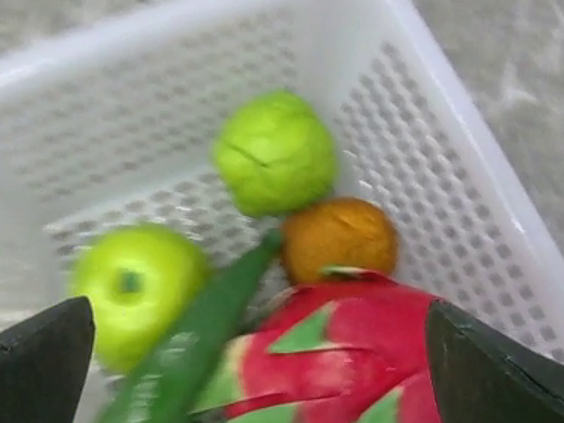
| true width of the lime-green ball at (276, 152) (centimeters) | 6.1 |
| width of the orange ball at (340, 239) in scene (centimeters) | 3.9 |
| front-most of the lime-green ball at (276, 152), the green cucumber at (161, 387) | green cucumber |
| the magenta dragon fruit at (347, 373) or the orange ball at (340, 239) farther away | orange ball |
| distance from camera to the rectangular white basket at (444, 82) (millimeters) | 277 |
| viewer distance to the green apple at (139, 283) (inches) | 10.8 |
